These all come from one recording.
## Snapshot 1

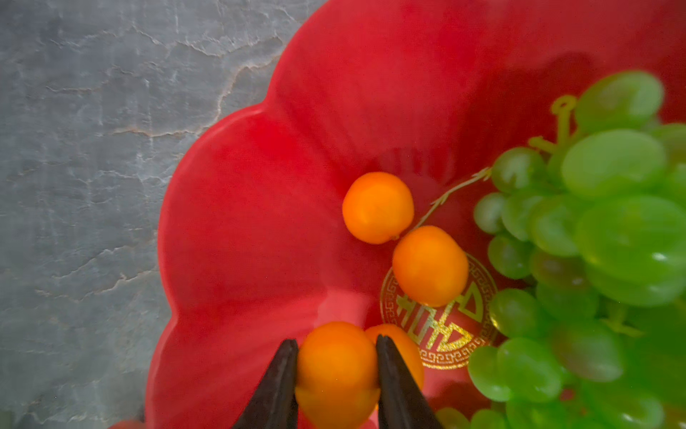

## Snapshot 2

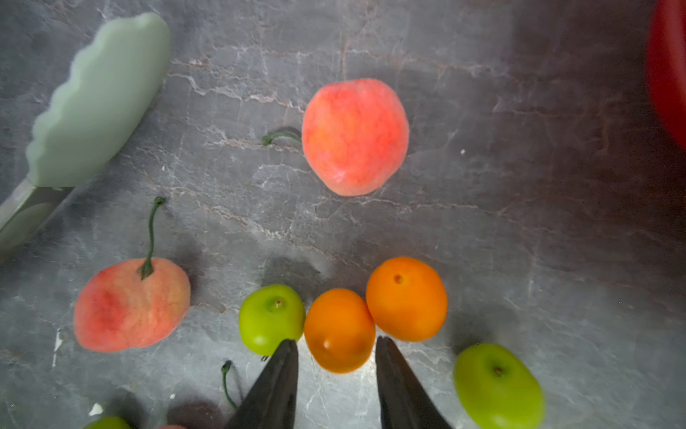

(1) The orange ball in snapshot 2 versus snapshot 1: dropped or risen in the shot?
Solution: Dropped
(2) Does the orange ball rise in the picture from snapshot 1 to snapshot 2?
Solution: No
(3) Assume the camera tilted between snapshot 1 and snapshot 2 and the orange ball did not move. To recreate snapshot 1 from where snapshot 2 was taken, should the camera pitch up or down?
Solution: Down
